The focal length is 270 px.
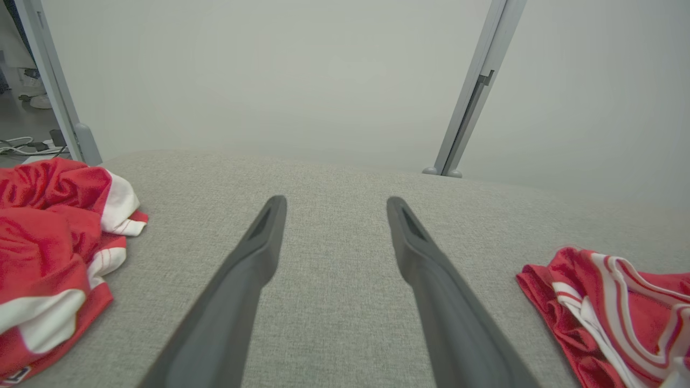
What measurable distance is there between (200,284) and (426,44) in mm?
602

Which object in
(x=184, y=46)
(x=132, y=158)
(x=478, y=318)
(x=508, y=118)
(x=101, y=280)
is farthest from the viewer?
(x=508, y=118)

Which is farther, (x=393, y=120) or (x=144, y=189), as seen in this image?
(x=393, y=120)

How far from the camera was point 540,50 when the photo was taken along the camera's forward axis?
0.56m

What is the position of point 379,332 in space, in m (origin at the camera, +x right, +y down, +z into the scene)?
(0.025, 0.105, 0.188)

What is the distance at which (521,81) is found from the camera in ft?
1.96

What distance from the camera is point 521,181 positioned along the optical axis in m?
0.74

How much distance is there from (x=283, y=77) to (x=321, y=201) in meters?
0.42

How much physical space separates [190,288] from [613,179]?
103.8cm

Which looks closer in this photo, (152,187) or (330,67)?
(152,187)

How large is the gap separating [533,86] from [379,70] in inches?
14.36

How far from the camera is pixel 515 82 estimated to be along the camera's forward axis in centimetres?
59.8

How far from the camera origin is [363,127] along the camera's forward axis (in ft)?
2.20

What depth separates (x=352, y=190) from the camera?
1.128 feet

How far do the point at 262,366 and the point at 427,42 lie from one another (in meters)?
0.63

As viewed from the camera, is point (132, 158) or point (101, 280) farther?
point (132, 158)

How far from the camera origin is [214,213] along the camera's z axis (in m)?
0.28

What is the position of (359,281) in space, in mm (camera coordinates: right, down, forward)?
(12, 79, 222)

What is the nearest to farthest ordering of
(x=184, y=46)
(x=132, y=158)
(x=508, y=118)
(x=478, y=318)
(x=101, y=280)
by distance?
(x=478, y=318) → (x=101, y=280) → (x=132, y=158) → (x=184, y=46) → (x=508, y=118)

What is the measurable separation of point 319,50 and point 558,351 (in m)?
0.61

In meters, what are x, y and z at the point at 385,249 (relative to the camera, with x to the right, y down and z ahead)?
(0.039, 0.061, 0.256)

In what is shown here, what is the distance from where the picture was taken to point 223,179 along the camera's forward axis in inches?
13.34

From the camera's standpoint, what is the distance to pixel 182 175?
13.31 inches
